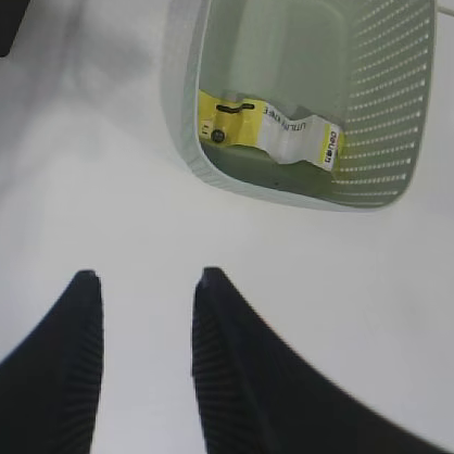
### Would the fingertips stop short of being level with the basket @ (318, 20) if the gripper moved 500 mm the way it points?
no

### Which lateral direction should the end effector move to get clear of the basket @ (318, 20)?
left

